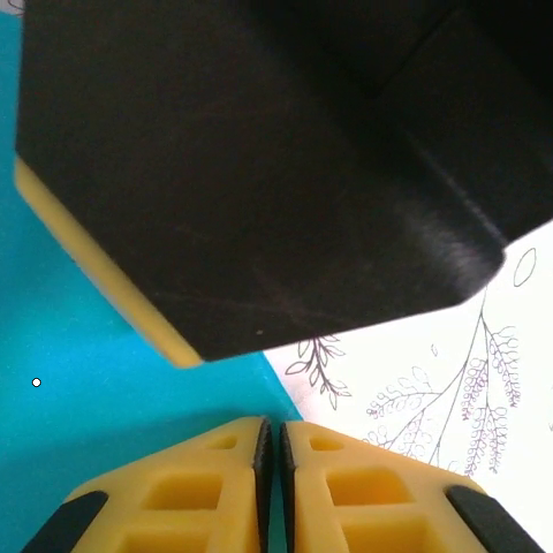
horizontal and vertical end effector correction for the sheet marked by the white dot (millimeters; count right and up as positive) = (-48, 14)
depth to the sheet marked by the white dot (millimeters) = 89
